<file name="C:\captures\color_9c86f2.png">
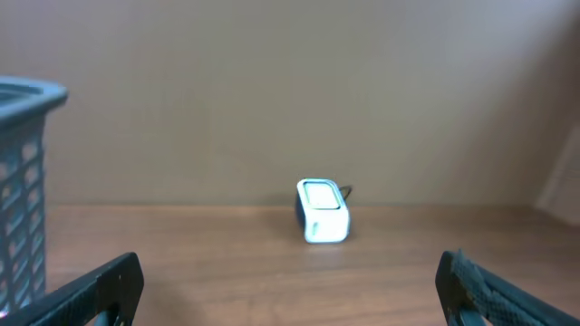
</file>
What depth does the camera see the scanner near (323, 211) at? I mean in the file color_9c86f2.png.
0.582 m
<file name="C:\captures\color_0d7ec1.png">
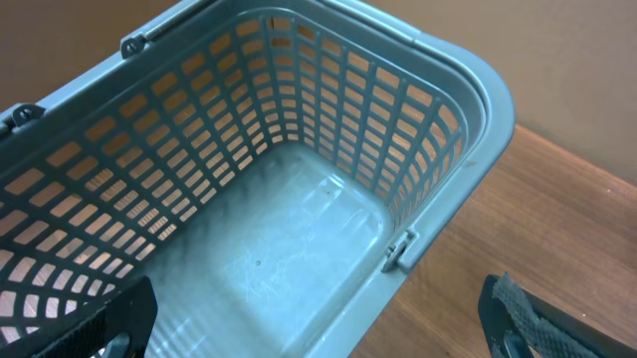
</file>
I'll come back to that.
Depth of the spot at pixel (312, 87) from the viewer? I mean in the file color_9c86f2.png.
0.631 m
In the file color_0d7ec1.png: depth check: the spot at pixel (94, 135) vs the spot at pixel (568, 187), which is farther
the spot at pixel (568, 187)
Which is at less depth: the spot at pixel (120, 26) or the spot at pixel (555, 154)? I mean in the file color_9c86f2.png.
the spot at pixel (120, 26)
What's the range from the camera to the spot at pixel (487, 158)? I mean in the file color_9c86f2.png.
0.819 m
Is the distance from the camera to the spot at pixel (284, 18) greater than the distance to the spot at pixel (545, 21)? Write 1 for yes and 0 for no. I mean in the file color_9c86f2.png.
0
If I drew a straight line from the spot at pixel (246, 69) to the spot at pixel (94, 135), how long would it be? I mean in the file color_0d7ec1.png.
0.176 m
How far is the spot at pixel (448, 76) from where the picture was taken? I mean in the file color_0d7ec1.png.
0.256 m
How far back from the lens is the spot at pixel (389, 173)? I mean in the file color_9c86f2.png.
0.764 m
